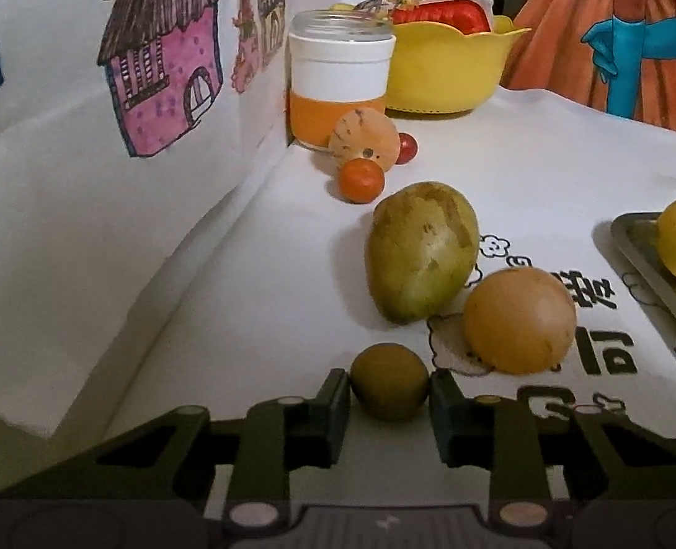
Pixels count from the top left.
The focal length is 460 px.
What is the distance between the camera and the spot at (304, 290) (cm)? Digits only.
22.5
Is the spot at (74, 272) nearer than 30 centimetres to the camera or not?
Yep
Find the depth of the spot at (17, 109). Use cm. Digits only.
10.0
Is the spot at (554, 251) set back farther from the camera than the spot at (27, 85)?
Yep
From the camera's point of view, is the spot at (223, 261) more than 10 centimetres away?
Yep
